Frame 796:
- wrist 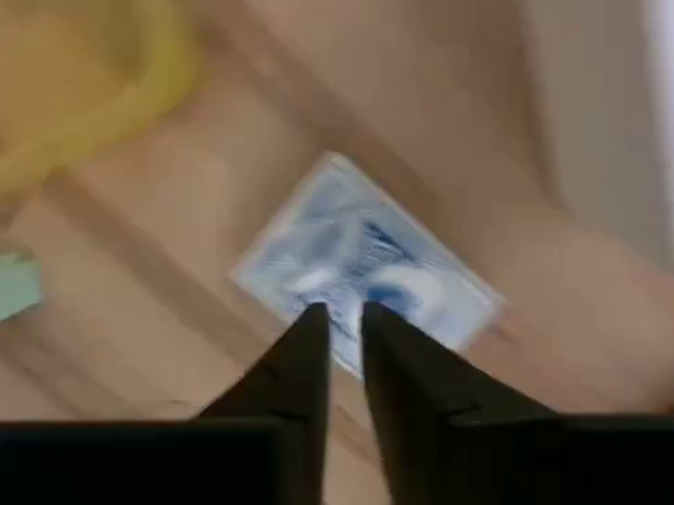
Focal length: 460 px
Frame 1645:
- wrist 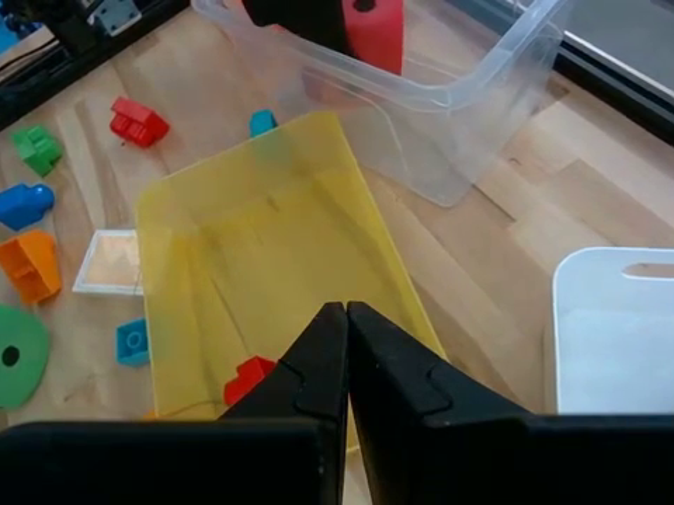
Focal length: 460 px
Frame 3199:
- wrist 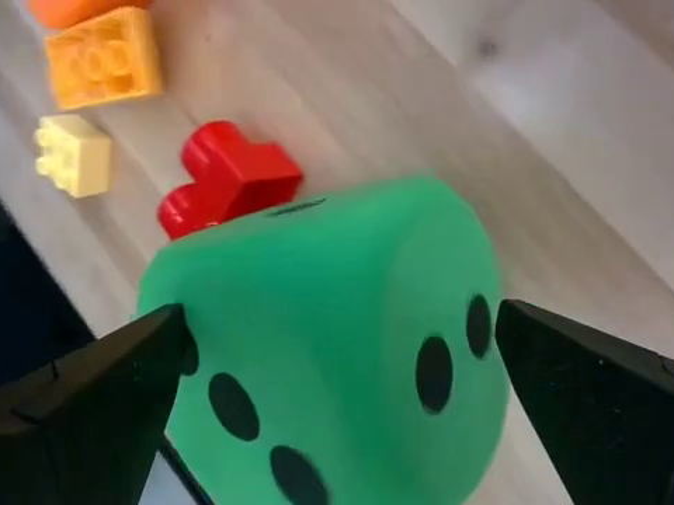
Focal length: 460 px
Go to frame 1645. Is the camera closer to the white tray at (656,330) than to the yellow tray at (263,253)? Yes.
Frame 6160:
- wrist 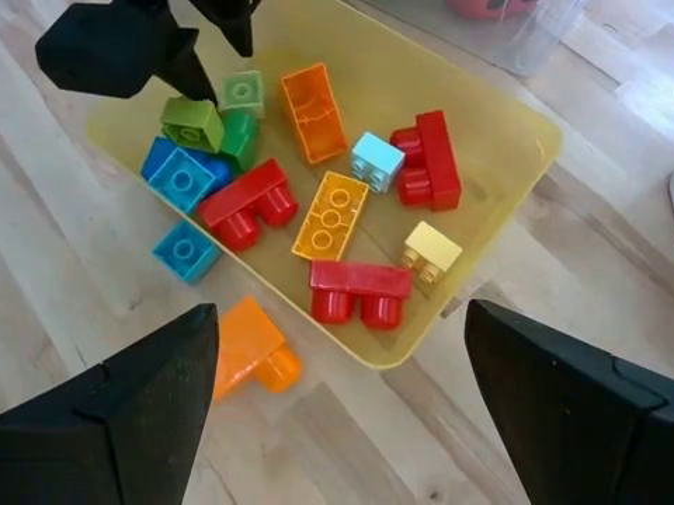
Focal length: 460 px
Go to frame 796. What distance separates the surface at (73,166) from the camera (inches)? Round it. 8 inches.
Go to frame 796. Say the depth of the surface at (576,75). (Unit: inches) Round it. 7 inches.
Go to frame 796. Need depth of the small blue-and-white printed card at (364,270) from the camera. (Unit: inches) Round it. 8 inches.
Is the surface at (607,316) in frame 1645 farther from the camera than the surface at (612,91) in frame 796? Yes.
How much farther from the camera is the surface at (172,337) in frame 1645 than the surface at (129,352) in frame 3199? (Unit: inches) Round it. 11 inches.
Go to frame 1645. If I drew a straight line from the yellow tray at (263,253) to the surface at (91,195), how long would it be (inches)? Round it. 9 inches.
